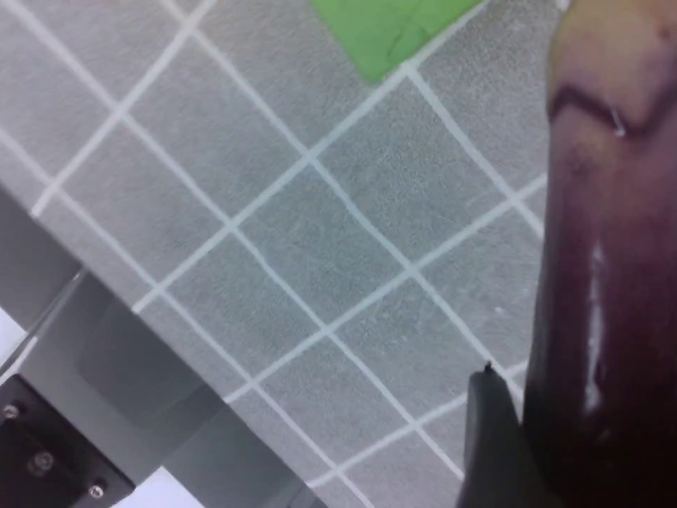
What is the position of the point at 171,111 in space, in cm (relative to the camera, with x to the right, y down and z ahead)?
(-5.6, -4.8, 22.0)

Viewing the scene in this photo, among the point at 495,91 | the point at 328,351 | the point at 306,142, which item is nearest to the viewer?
the point at 495,91

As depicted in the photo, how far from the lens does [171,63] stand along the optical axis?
0.701ft

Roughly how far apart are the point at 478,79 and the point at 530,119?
1.9 cm

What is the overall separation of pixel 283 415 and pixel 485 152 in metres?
0.128

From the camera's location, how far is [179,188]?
228mm

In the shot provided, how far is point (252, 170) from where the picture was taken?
0.219 m

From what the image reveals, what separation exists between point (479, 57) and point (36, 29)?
0.146 metres

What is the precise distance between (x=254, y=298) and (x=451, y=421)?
8.6 centimetres

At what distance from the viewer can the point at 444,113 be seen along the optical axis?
19.4 centimetres

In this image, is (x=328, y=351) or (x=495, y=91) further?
(x=328, y=351)

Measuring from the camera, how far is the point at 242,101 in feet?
0.694

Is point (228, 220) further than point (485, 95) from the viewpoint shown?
Yes

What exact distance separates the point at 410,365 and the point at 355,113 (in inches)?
3.55

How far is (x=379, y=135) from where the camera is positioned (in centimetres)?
20.3

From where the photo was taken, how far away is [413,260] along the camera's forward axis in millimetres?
215

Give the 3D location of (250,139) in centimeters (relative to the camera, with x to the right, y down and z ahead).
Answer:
(-2.9, -3.8, 21.5)

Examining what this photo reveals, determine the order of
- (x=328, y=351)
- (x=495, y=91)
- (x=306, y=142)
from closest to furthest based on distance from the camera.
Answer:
(x=495, y=91) → (x=306, y=142) → (x=328, y=351)

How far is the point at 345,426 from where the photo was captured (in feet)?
0.800

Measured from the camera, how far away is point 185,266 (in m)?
0.237

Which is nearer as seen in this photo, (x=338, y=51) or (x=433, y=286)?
(x=338, y=51)

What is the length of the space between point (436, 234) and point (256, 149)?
67mm

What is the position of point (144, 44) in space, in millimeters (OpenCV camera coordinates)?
(-63, -68, 214)
